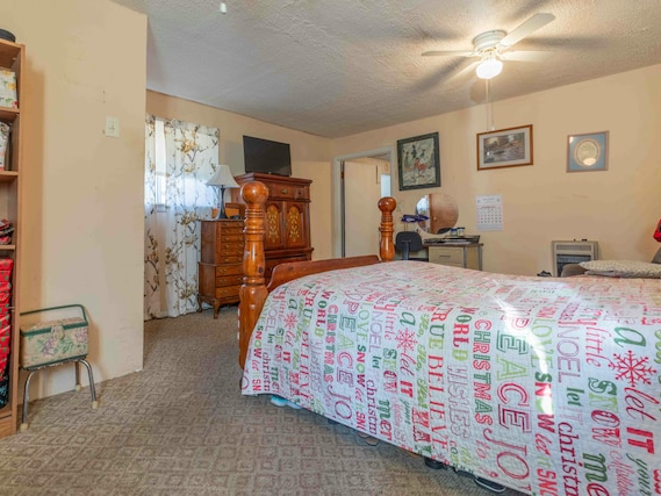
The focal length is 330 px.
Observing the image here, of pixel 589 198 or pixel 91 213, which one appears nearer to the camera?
pixel 91 213

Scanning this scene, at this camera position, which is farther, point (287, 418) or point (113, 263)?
point (113, 263)

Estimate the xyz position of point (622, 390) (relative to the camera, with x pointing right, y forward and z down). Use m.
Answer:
(0.77, 0.90, 0.38)

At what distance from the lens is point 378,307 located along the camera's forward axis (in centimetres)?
135

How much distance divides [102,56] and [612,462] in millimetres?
3000

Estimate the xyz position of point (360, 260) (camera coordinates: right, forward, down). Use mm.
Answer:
(205, 2292, 89)

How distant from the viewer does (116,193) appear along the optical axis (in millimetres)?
2063

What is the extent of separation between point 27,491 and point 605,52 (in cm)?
451

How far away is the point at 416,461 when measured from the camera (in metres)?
1.35

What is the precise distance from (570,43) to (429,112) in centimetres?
169

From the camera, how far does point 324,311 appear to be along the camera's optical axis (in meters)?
1.49

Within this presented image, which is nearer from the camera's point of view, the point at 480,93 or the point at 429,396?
the point at 429,396

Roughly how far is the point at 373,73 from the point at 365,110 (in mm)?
1012

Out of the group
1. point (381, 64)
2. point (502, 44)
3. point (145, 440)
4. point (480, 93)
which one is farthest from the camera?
point (480, 93)

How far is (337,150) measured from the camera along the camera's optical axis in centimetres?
546

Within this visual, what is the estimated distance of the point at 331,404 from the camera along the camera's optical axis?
4.74 ft

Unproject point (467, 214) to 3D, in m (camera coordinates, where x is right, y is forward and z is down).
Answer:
(1.70, 4.18, -0.42)

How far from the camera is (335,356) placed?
1420 mm

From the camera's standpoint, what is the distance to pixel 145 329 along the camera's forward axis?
3144mm

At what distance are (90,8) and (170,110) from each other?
5.46 ft

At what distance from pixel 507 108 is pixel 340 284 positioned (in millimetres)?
3482

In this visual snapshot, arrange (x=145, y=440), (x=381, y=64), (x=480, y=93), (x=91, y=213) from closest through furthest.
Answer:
(x=145, y=440) → (x=91, y=213) → (x=381, y=64) → (x=480, y=93)

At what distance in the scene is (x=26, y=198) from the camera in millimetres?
1741
